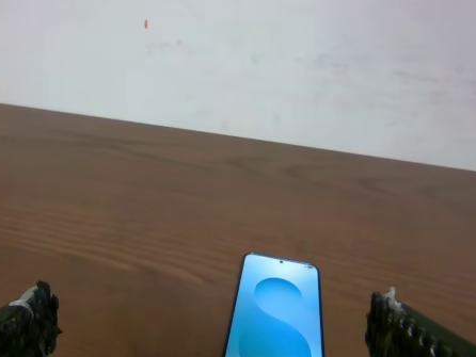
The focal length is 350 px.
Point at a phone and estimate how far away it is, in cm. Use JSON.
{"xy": [273, 353], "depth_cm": 26.0}
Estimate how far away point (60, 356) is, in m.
0.25
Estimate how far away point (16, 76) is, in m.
0.61
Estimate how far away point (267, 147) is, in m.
0.59
